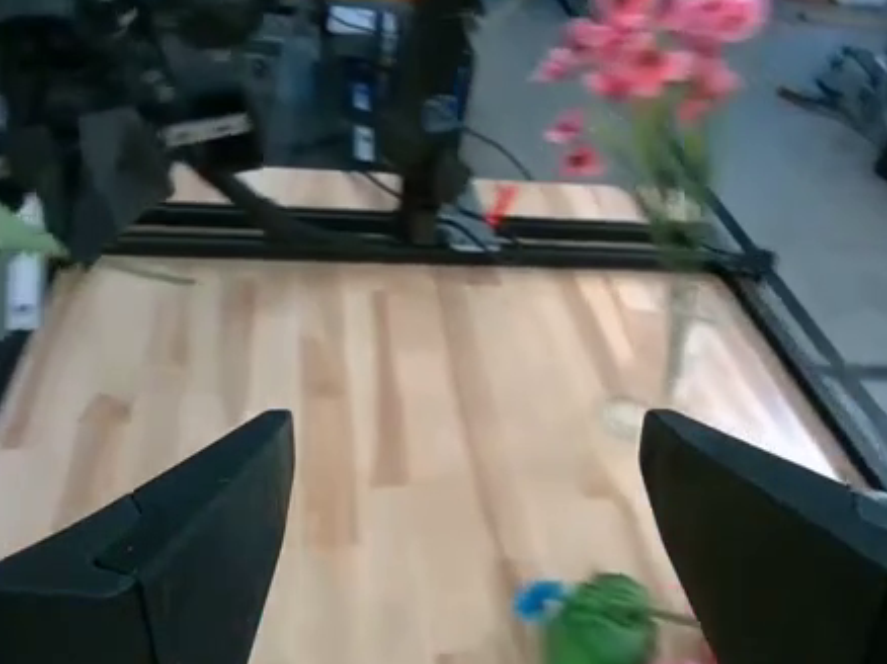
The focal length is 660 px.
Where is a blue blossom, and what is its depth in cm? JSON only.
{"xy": [543, 592], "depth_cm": 45.7}
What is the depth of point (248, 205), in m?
0.65
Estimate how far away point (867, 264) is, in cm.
241.8
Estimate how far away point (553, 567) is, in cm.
48.0
